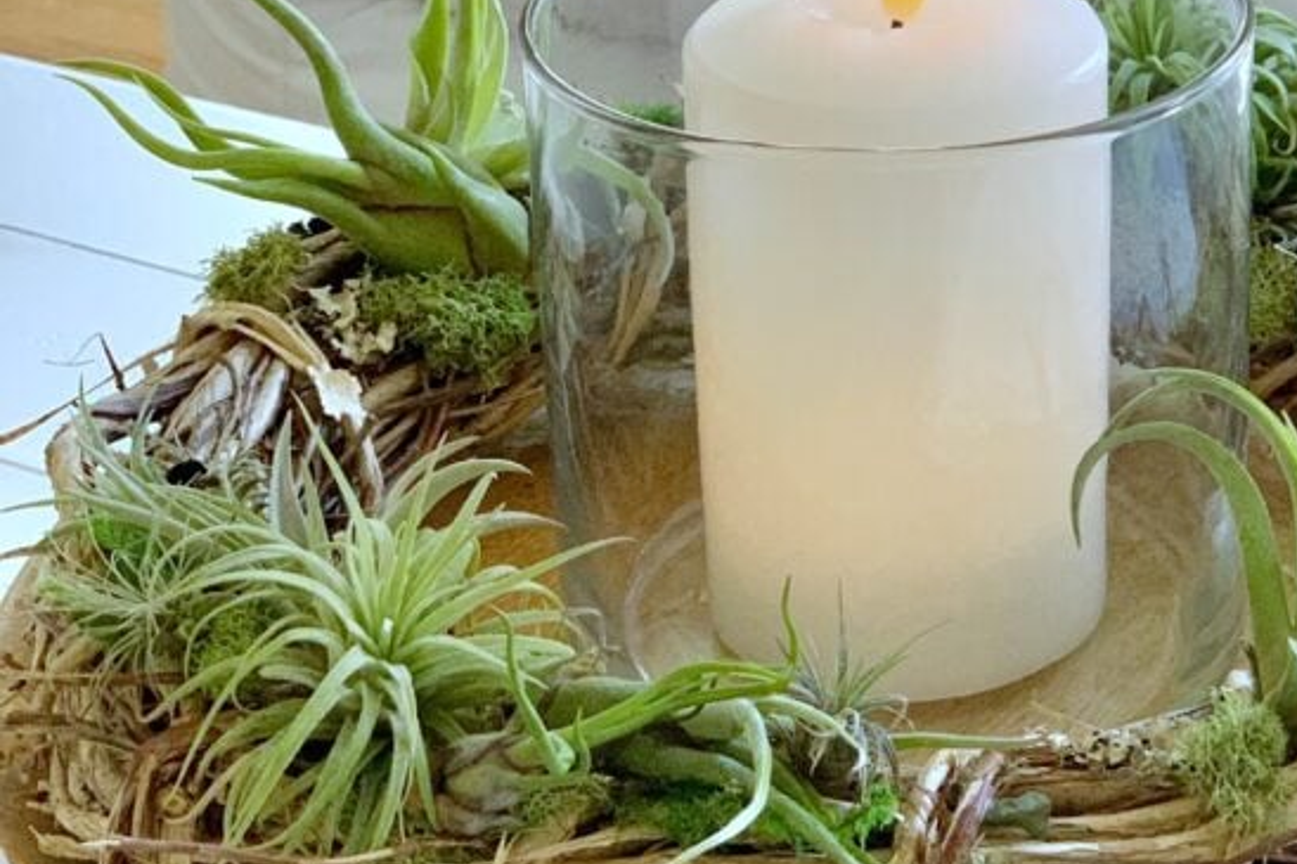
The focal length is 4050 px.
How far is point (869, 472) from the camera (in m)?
0.742
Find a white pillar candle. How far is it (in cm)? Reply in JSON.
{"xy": [900, 316], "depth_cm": 72.1}
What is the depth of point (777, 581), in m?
0.762
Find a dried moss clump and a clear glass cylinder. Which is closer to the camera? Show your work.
Dried moss clump: pixel (436, 323), depth: about 83.6 cm
Clear glass cylinder: pixel (895, 297), depth: about 71.8 cm
Depths: 71.8 < 83.6
Closer: clear glass cylinder
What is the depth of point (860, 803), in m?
0.656
